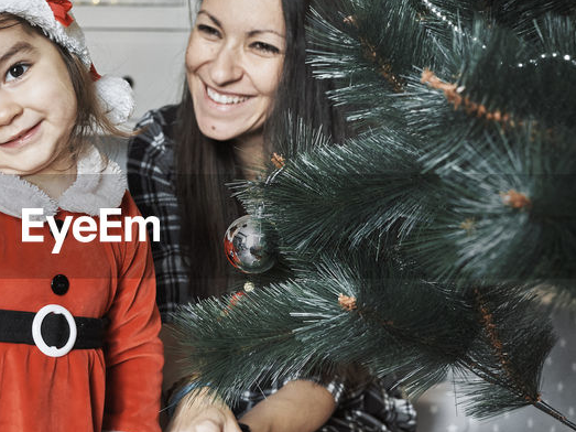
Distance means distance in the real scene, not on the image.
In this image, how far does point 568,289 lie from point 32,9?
618 millimetres

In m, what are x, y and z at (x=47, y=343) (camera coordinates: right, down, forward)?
(-0.24, 0.13, 1.13)

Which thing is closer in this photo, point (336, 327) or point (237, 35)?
point (336, 327)

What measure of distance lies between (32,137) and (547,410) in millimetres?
559

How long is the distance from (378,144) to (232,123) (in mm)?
731

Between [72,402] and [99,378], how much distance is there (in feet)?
0.17

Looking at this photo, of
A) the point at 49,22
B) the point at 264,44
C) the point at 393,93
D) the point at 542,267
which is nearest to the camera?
the point at 542,267

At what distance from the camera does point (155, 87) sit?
9.93 feet

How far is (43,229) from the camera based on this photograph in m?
1.15

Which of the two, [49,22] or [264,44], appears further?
[264,44]

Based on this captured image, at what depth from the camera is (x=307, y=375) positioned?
1.60 meters

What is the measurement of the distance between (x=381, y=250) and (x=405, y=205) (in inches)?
3.7

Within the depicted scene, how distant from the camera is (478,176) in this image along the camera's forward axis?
0.72m

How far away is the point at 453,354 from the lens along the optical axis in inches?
37.8

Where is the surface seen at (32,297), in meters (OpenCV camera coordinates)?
(-0.25, 0.08, 1.12)

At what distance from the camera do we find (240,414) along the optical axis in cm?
156

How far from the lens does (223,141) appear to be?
1690mm

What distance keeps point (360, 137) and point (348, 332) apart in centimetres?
16

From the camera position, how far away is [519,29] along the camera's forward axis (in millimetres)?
977

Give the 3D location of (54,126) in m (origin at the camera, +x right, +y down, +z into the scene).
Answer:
(-0.24, -0.09, 1.14)

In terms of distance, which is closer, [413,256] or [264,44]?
[413,256]

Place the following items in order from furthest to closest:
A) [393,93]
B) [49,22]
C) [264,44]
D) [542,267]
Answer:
1. [264,44]
2. [49,22]
3. [393,93]
4. [542,267]

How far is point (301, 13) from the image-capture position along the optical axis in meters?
1.60
